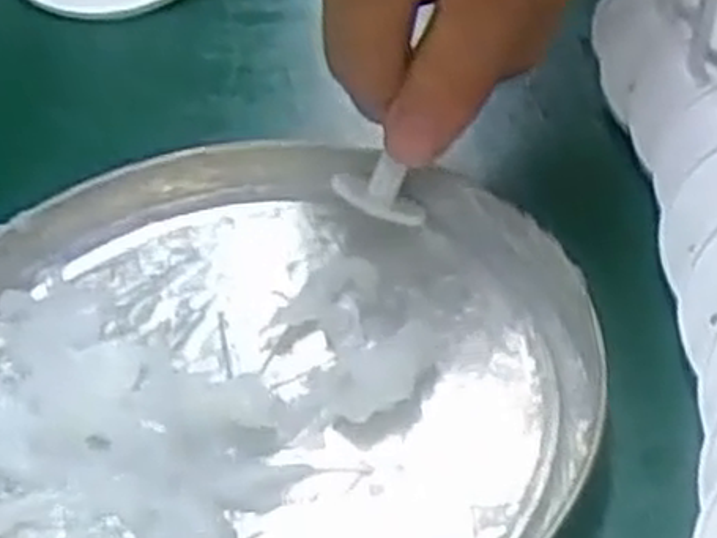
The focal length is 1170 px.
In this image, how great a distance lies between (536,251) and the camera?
22.6cm

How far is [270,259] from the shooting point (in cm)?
24.5

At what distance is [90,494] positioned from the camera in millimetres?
202

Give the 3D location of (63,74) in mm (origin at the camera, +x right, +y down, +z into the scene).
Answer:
(-74, -48, 303)

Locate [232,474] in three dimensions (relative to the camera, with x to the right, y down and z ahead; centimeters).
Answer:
(-2.2, 3.5, 20.0)

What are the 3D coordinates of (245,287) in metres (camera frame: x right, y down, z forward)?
(-0.023, 0.004, 0.239)

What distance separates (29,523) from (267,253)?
0.077m

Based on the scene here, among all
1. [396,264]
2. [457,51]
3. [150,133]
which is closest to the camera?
[457,51]

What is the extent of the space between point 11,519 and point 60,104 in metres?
0.128

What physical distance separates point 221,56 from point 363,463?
13.6cm

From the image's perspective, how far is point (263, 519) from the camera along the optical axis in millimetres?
196

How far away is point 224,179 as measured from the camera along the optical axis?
0.845ft

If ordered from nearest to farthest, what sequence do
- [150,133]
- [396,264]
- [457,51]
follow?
[457,51] → [396,264] → [150,133]

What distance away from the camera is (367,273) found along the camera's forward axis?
0.238 m

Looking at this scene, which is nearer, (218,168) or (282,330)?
(282,330)

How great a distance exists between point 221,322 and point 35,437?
0.043 m

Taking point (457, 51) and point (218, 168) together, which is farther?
point (218, 168)

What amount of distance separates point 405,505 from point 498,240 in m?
0.064

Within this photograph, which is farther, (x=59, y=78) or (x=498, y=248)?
(x=59, y=78)

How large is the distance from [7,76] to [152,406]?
0.419 feet

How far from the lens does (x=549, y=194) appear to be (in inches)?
11.68

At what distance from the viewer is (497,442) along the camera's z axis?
0.204 meters

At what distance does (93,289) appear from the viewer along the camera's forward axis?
0.241 metres
